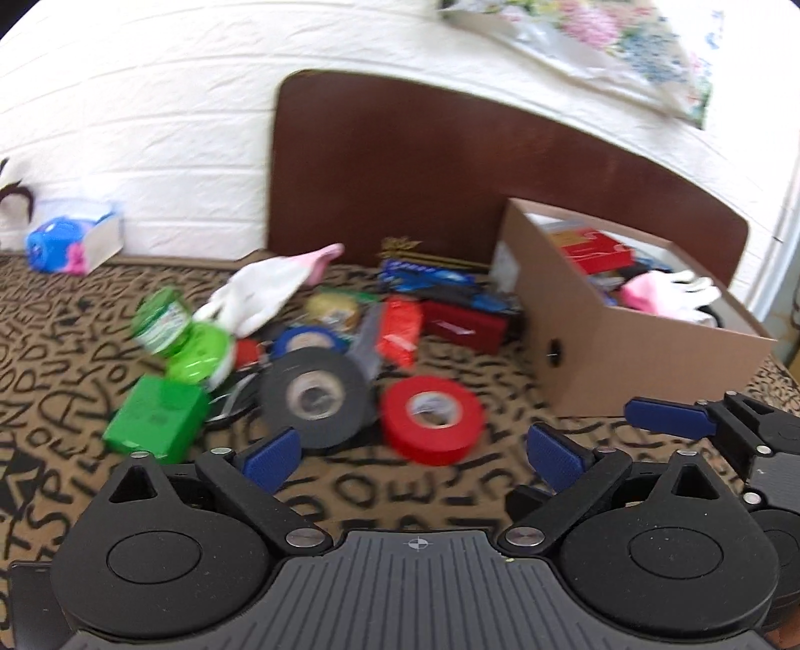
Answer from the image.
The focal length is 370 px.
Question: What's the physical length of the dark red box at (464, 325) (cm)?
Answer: 8.5 cm

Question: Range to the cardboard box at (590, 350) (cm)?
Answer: 26.9 cm

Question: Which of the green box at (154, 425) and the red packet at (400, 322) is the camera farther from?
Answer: the red packet

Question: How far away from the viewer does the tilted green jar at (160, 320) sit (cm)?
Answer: 20.6 cm

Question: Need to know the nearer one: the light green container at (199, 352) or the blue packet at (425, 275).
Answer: the light green container

